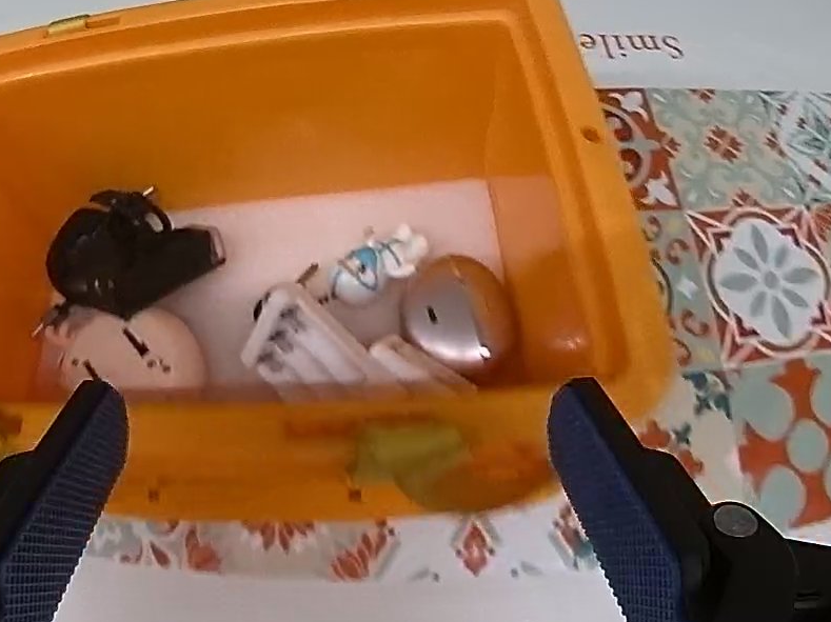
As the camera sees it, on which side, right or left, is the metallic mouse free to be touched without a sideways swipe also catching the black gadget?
Right.
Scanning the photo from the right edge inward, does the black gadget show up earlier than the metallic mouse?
No.
